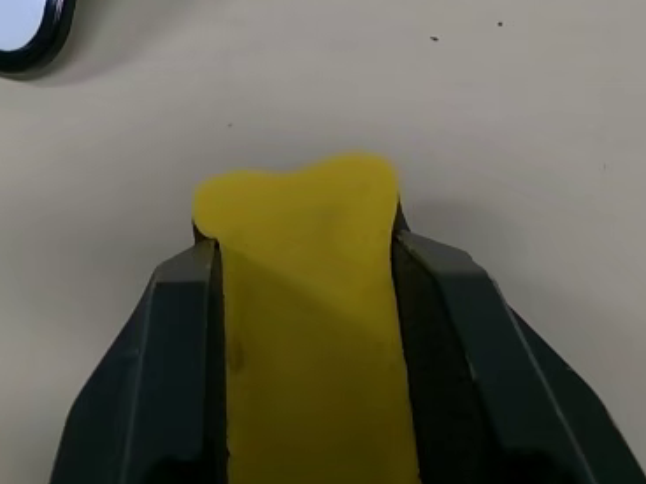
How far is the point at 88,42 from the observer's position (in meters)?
0.147

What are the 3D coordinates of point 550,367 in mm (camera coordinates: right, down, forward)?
(22, 12, 72)

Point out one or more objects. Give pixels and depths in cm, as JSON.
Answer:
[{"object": "eraser", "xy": [309, 360], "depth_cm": 9.0}]

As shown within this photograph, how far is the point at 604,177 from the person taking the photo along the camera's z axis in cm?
12.6

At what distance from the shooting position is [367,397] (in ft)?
0.288

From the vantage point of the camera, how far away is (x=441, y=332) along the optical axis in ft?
0.250

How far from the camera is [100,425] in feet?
0.212

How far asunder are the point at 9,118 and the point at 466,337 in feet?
0.378

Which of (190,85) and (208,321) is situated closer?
(208,321)

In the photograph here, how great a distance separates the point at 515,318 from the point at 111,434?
43 mm

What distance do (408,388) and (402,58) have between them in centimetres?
7.3

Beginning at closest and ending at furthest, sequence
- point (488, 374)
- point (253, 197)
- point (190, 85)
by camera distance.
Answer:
point (488, 374), point (253, 197), point (190, 85)

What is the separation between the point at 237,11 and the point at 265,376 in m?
0.088

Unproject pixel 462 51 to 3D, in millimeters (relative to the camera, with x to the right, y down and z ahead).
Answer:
(27, -37, 137)

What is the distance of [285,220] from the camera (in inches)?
3.90

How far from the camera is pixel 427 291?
0.268 feet

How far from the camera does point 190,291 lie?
3.01 inches

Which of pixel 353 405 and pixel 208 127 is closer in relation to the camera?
pixel 353 405
